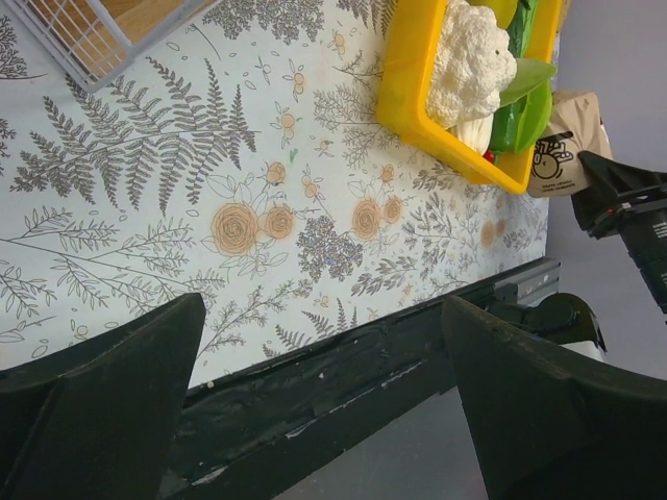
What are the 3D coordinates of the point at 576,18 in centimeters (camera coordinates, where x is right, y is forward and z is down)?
(43.1, 69.2, -40.4)

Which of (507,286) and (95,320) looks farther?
(507,286)

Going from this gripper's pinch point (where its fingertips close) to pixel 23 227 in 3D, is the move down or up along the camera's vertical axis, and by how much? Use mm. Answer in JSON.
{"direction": "up", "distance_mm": 32}

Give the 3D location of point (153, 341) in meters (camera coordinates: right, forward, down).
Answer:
(-0.045, 0.106, 0.023)

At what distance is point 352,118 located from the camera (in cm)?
37.9

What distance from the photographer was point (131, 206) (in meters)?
0.258

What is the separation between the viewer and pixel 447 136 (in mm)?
375

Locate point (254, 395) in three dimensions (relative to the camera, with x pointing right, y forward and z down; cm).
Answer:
(-5.9, 34.2, 11.9)

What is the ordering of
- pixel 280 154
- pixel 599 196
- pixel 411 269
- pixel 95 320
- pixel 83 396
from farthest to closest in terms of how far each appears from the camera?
pixel 599 196 > pixel 411 269 > pixel 280 154 > pixel 95 320 > pixel 83 396

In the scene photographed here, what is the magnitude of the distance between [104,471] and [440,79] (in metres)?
0.385

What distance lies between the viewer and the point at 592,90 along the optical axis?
0.691 meters

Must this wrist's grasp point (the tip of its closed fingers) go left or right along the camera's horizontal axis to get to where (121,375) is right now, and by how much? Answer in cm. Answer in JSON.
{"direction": "left", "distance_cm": 4.4}

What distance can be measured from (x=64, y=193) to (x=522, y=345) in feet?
0.810

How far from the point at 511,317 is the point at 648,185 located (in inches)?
8.75

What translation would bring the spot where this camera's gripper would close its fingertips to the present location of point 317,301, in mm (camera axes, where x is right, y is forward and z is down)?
(-6, 227, 26)

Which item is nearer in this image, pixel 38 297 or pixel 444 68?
pixel 38 297

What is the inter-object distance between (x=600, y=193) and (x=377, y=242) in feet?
0.995

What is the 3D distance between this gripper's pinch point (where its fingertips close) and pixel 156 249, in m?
0.167

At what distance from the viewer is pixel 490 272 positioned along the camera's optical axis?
1.998 feet

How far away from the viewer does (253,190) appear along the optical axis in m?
0.317

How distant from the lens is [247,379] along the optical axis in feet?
1.098

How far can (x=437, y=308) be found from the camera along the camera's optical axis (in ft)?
1.693

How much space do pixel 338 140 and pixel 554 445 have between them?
1.071 feet

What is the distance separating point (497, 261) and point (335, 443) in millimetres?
371

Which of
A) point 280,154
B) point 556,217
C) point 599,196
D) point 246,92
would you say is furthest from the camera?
point 556,217

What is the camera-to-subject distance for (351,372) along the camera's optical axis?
42.2 cm

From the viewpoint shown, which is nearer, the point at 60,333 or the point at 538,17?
the point at 60,333
